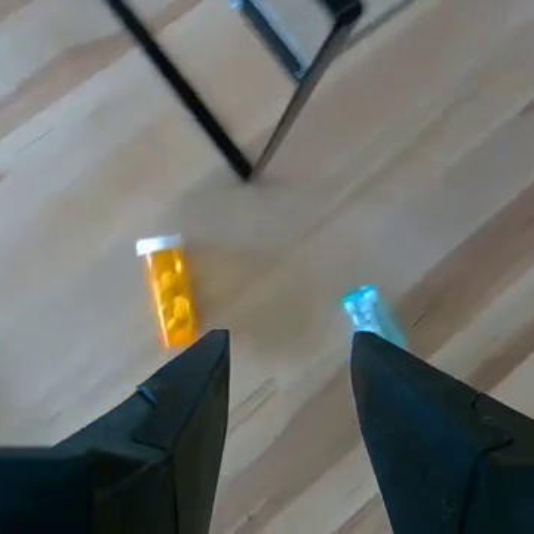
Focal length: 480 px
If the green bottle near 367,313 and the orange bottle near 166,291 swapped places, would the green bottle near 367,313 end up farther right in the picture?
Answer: no
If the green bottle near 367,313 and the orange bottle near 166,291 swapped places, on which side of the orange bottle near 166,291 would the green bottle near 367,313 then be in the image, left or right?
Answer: left
